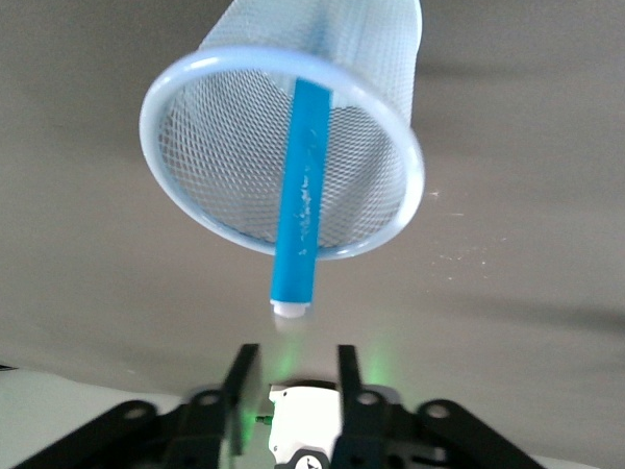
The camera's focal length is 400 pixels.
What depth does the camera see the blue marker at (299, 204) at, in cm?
14.2 centimeters
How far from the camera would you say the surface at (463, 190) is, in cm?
25.3 centimeters
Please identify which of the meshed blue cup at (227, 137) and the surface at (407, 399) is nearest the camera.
the meshed blue cup at (227, 137)
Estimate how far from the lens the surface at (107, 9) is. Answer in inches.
7.8 inches
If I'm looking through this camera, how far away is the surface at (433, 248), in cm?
30.5 centimeters
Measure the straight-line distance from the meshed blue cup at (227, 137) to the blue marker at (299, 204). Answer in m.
0.047 meters
